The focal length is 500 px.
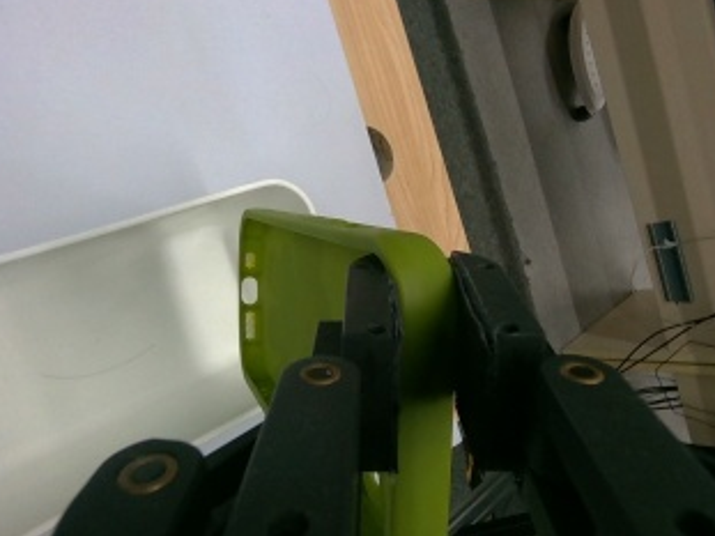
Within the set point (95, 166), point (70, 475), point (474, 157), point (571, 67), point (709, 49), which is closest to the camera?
point (70, 475)

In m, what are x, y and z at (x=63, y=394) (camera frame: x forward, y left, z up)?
(0.260, 0.150, -0.065)

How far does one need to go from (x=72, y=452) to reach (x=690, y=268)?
134.0 centimetres

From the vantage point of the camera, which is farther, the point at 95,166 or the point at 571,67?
the point at 571,67

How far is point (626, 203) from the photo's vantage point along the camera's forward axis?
1.927 meters

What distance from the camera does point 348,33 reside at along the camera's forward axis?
418 mm

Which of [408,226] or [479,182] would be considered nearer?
[408,226]

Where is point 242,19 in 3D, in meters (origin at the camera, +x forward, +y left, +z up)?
(0.342, 0.078, 0.170)

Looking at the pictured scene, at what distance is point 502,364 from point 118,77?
11.70 inches

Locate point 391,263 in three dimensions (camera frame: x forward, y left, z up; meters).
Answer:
(0.089, -0.006, 0.001)

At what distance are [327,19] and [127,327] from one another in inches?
10.58

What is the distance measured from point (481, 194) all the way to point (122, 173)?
4.159ft

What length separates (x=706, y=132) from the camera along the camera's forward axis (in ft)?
3.605

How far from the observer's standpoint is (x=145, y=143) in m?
0.296

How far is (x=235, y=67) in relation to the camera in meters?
0.335

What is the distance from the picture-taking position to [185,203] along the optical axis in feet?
0.903

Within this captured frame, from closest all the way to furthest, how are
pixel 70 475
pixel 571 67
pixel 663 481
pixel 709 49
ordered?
pixel 663 481 → pixel 70 475 → pixel 709 49 → pixel 571 67

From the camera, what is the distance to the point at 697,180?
1.132m

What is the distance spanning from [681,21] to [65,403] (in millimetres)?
1351

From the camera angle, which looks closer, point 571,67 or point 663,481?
point 663,481

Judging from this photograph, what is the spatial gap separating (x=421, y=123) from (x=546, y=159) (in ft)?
4.384

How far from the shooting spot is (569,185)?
170.6 centimetres

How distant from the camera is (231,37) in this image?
0.335 m
